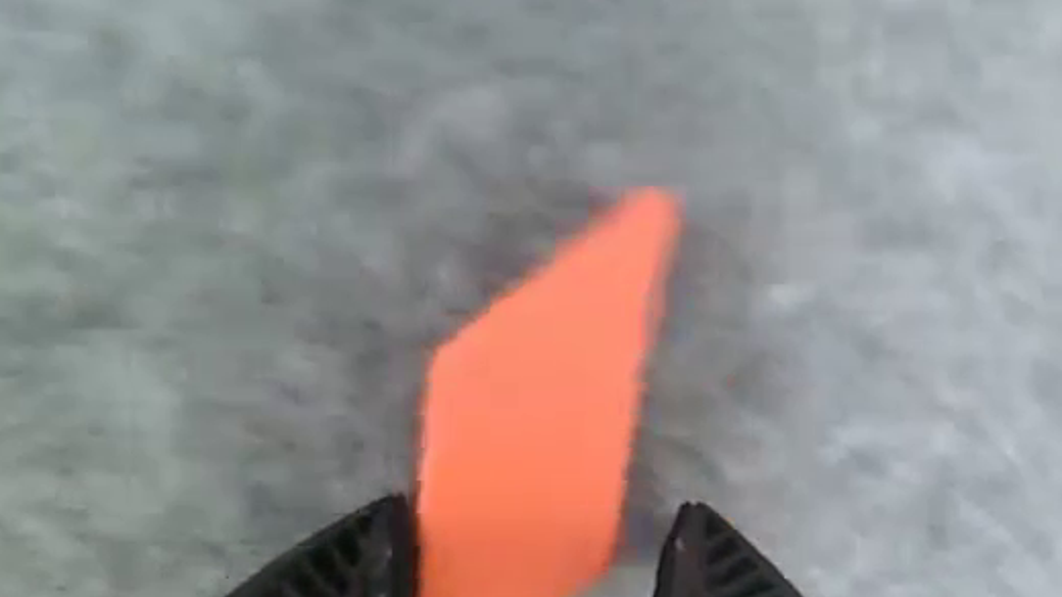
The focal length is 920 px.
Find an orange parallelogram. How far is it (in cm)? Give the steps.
Pixel: (534, 403)
Endpoints: (421, 438), (626, 479)
Size in the image = √((626 - 421)² + (479 - 438)²) = 209 px
Real size ≈ 2.5 cm
Depth = focal length × real size / size in the image = 920 × 2.5 / 209 = 11.0 cm
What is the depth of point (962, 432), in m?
0.126
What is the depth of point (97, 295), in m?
0.111
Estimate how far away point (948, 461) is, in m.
0.127
